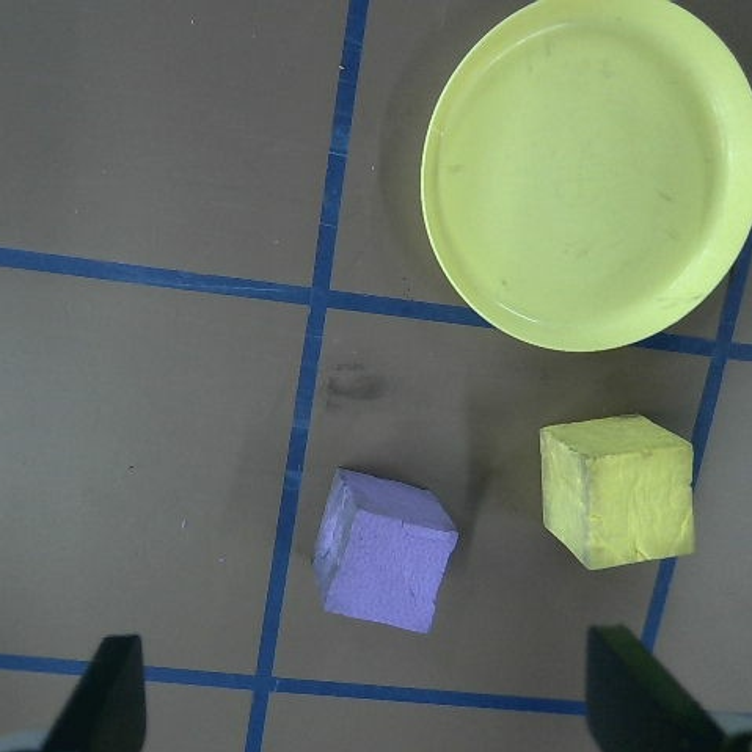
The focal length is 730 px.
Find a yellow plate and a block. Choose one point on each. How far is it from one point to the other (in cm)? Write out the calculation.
Yellow plate: pixel (592, 171), depth ≈ 39.4 cm
Block: pixel (617, 474), depth ≈ 36.9 cm
Difference in the image plane ≈ 16.1 cm
Depth difference = 39.4 - 36.9 = 2.5 cm
Straight-line distance = √(difference in the image plane² + depth difference²) = √(16.1² + 2.5²) = 16.3 cm
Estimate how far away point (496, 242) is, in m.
0.40
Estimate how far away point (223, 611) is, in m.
0.43
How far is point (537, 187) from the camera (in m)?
0.39
